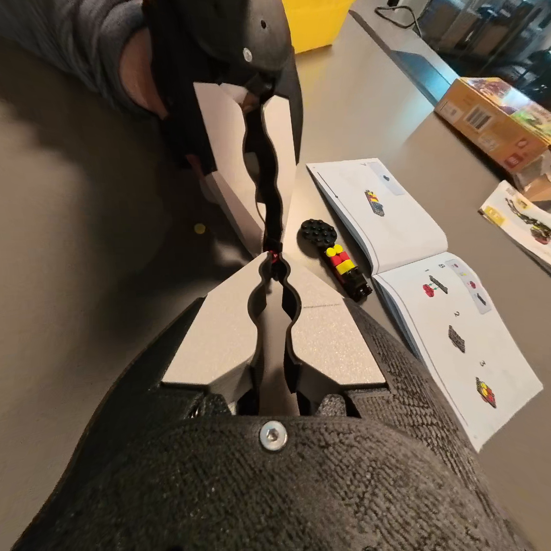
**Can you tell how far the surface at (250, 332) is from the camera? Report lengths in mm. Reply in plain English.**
In this image, the depth of the surface at (250, 332) is roughly 81 mm.

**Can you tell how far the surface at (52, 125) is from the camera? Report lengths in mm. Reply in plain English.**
In this image, the depth of the surface at (52, 125) is roughly 181 mm.

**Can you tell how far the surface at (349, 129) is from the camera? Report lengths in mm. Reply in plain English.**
In this image, the depth of the surface at (349, 129) is roughly 289 mm.

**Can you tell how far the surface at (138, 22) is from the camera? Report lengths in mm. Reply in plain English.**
In this image, the depth of the surface at (138, 22) is roughly 139 mm.

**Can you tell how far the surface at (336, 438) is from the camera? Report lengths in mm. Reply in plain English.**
In this image, the depth of the surface at (336, 438) is roughly 50 mm.

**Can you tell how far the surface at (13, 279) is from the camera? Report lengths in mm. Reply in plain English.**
In this image, the depth of the surface at (13, 279) is roughly 132 mm.

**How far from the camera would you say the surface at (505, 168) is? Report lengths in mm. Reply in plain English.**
The depth at the surface at (505, 168) is 328 mm.

